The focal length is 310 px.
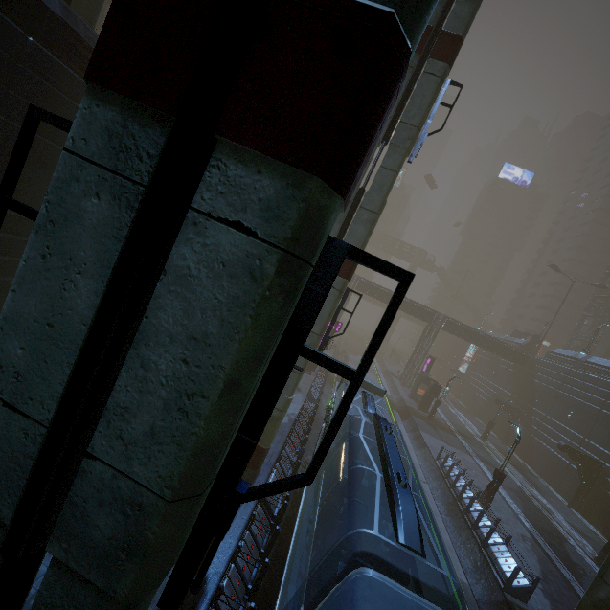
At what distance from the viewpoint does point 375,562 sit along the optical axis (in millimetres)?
7312

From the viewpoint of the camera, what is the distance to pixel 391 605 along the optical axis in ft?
15.7

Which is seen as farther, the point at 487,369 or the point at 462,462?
the point at 487,369

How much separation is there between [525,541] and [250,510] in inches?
691

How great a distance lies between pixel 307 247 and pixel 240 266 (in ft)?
1.62

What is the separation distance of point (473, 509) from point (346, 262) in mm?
16760

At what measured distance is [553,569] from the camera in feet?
54.2

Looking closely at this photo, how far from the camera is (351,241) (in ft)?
40.5

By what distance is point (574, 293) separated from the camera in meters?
68.1

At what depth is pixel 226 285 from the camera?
214 centimetres

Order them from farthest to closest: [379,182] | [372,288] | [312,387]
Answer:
[372,288], [312,387], [379,182]

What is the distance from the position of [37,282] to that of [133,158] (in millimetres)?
1223

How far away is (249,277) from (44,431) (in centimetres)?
204

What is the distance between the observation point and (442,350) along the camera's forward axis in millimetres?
76360

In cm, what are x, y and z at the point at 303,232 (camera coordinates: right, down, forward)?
(-1, -51, 212)

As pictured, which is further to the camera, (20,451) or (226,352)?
(20,451)

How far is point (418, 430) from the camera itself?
29.2m

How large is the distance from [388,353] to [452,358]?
14671 mm

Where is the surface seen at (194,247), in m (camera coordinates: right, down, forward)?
(-0.78, -0.41, 2.17)

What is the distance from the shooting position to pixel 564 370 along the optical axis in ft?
117

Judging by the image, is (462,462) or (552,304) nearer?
(462,462)

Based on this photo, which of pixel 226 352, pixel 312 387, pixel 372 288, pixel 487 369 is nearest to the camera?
pixel 226 352

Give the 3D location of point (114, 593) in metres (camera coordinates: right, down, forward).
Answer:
(-1.44, 2.18, 2.32)
